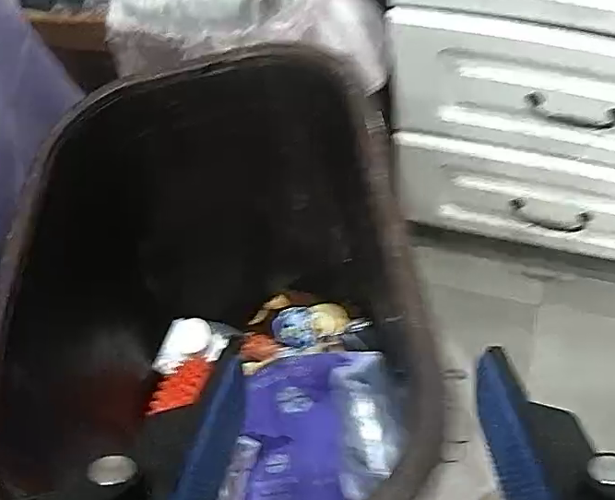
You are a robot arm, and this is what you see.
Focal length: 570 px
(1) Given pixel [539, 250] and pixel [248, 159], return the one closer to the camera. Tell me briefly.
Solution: Pixel [248, 159] is closer to the camera.
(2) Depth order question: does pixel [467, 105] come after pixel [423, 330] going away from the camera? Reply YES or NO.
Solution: YES
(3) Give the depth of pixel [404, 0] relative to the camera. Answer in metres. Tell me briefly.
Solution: That's 0.552 meters.
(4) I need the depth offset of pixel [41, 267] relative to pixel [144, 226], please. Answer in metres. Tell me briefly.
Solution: About -0.120 meters.
